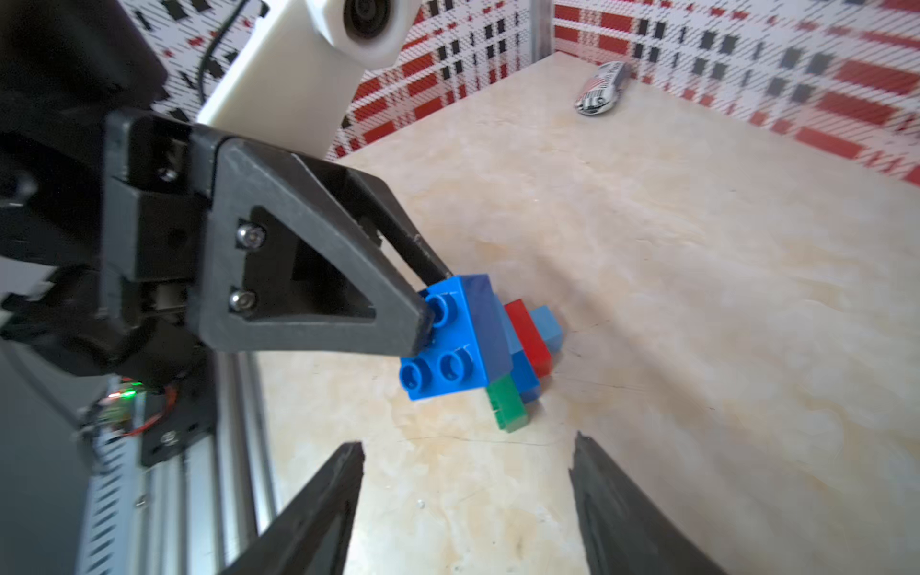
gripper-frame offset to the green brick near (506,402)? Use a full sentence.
In the end effector's own frame, reaching the green brick near (506,402) takes a move of 3.4 cm to the right, 11.3 cm down and 13.5 cm forward.
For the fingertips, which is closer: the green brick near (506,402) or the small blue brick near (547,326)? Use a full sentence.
Relative to the fingertips, the closer of the green brick near (506,402) and the small blue brick near (547,326) is the green brick.
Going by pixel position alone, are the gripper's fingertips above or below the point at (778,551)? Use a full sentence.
The gripper's fingertips appear above the point at (778,551) in the picture.
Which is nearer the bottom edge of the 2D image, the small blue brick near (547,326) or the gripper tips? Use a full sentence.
The gripper tips are nearer the bottom of the 2D image than the small blue brick near (547,326).
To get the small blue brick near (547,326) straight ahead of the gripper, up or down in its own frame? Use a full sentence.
For pointing at the small blue brick near (547,326), the required vertical shift in the tool frame is down.
